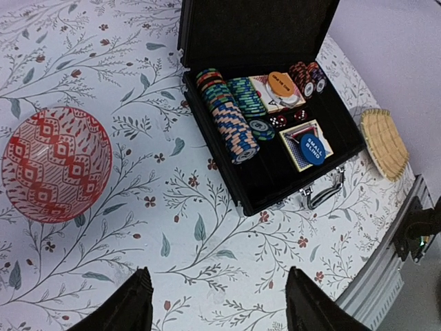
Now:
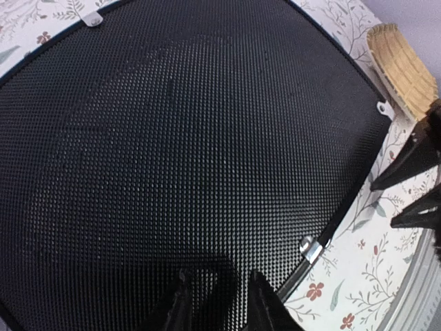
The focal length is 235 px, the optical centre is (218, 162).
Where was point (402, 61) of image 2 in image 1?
[386, 136]
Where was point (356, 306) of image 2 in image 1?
[325, 269]
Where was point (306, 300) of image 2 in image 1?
[297, 245]
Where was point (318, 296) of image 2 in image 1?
[304, 246]
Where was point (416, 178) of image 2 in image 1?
[377, 210]
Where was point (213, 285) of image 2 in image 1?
on the gripper
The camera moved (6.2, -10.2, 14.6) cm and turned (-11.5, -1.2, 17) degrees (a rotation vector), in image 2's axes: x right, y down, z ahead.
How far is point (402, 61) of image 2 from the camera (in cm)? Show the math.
Same point in image 1: (386, 136)
Lens distortion: too large to triangulate
Depth by eye ≈ 28.6 cm
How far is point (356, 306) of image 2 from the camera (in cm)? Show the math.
Same point in image 1: (325, 269)
Lens distortion: too large to triangulate
Depth by eye ≈ 17.8 cm
